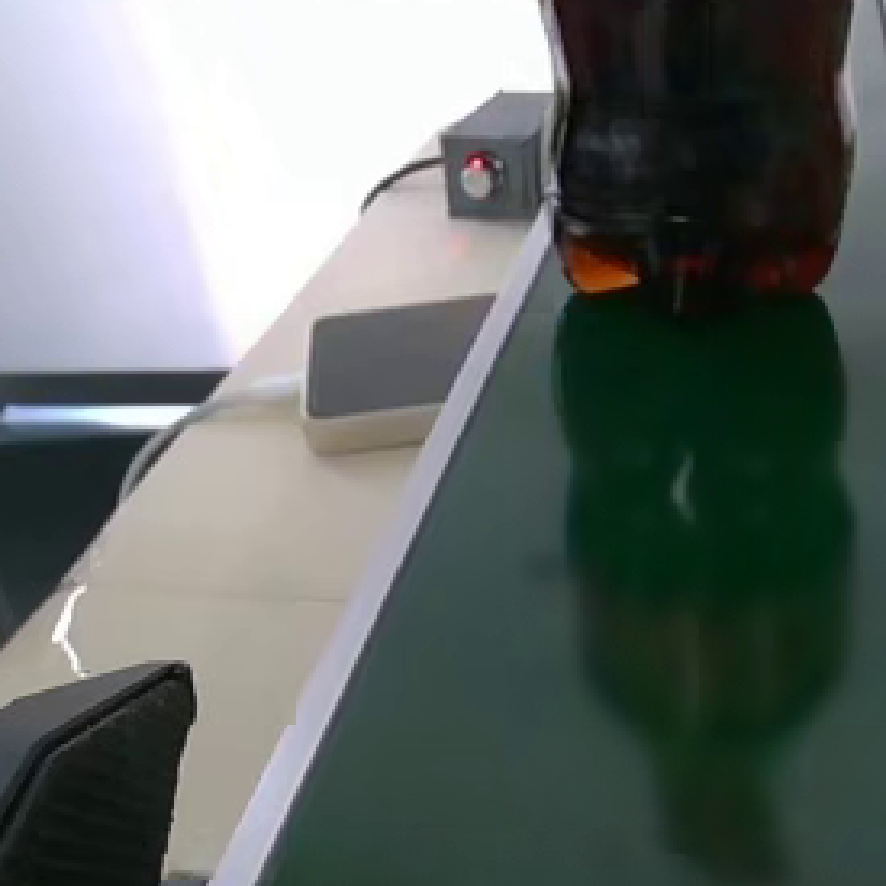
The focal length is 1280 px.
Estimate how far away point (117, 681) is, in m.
0.090
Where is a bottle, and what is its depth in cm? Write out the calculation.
Location: (697, 40)
Opposite edges: (552, 49), (845, 49)
Apparent size = 845 - 552 = 293 px
Real size ≈ 5.4 cm
Distance = focal length * real size / apparent size = 1280 * 5.4 / 293 = 23.6 cm
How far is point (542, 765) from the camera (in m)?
0.148
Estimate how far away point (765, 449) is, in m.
0.202
